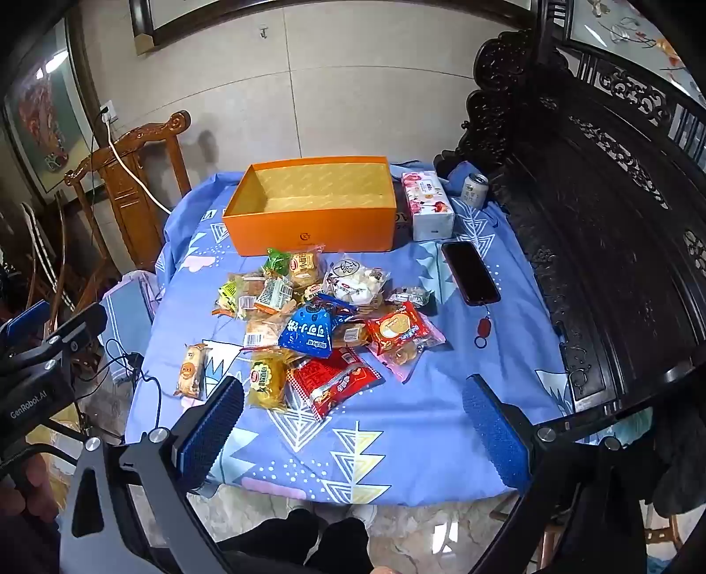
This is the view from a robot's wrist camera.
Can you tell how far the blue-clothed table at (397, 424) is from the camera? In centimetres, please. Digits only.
36.5
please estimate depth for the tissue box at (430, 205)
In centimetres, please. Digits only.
52.5
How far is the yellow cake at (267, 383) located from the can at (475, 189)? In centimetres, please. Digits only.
62.6
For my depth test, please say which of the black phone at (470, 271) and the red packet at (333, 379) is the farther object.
black phone
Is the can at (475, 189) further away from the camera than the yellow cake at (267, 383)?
Yes.
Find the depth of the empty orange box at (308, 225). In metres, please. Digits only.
0.497
